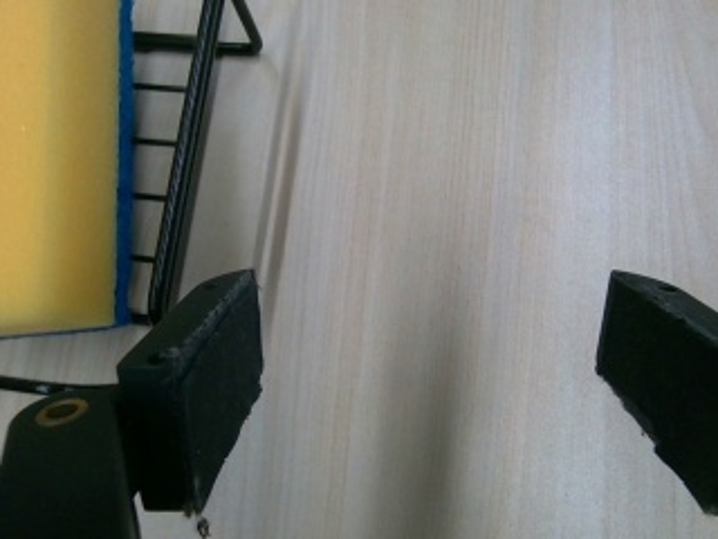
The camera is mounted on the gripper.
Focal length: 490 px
pixel <259, 167> camera range: 18.0 cm
camera range to the sponge: 11.6 cm
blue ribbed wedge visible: no
